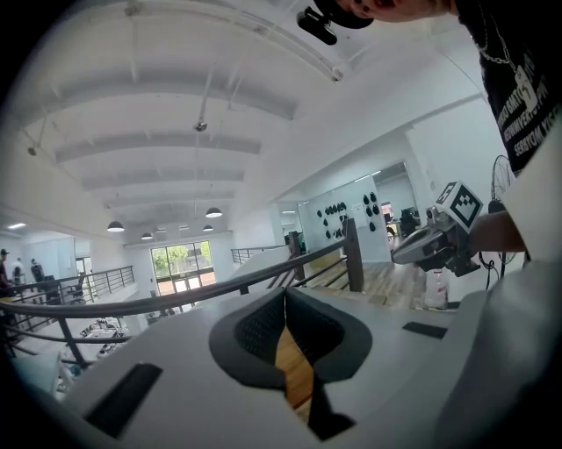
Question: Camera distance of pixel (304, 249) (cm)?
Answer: I'd estimate 469.8 cm.

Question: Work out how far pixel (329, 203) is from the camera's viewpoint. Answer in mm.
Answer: 4171 mm, roughly.

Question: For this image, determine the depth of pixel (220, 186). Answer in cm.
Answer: Estimated at 482.9 cm.

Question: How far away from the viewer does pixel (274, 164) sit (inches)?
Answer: 119.8 in, roughly.

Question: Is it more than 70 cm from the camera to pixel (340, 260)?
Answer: yes

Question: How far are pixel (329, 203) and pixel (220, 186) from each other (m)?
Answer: Roughly 4.092 m.

